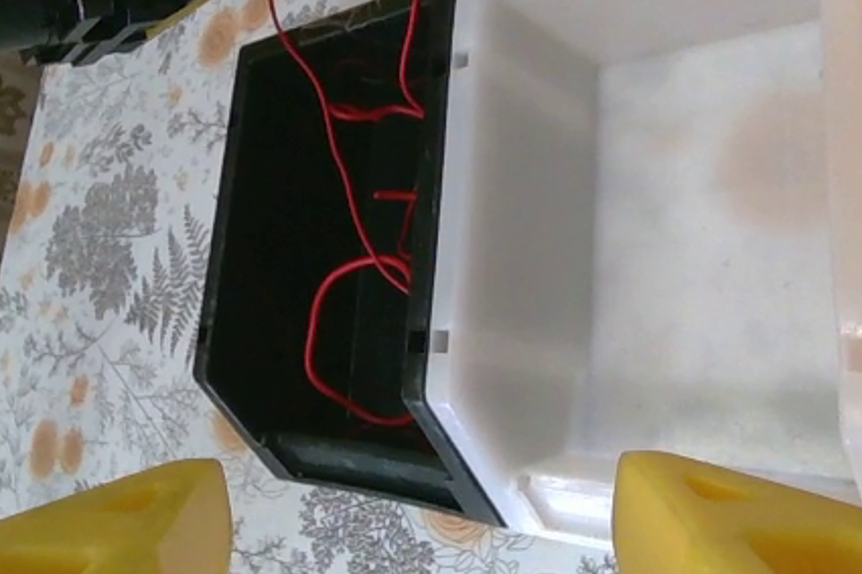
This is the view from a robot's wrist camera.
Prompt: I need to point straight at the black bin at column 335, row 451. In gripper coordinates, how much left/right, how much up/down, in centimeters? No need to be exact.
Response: left: 3, down: 14

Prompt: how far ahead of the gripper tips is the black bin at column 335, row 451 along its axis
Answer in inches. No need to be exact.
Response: 6

